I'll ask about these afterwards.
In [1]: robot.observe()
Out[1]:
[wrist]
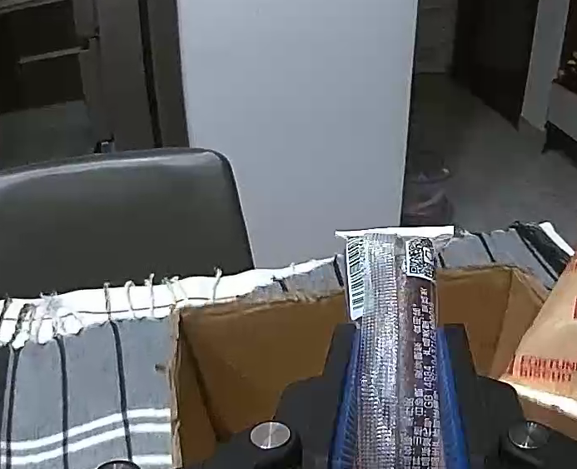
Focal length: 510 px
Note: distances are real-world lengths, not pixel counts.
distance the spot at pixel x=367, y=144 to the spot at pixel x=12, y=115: 2.62 m
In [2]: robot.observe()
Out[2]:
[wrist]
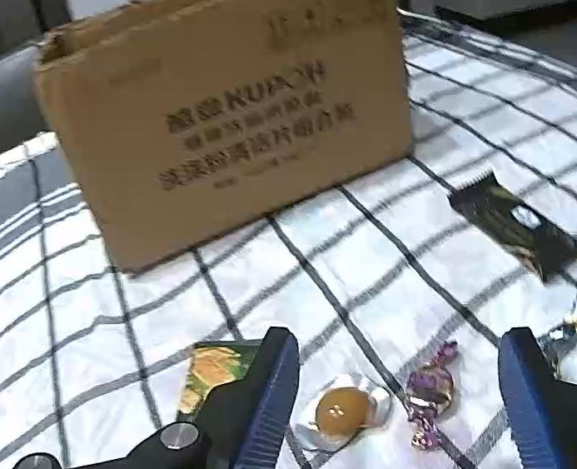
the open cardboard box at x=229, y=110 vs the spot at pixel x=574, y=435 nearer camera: the spot at pixel x=574, y=435
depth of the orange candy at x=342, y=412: 0.22 m
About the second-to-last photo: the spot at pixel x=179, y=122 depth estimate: 1.26 m
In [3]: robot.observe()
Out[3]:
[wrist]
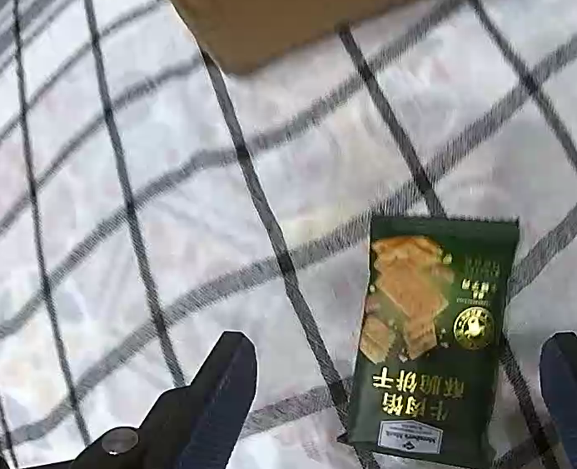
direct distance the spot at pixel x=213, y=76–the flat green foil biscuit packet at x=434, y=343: 0.15 m
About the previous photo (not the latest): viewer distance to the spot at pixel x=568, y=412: 0.08 m
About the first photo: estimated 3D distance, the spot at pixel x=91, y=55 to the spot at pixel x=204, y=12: 0.45 m
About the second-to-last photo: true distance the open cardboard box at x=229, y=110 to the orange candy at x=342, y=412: 0.18 m
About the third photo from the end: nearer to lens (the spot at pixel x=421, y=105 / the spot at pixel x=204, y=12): the spot at pixel x=204, y=12
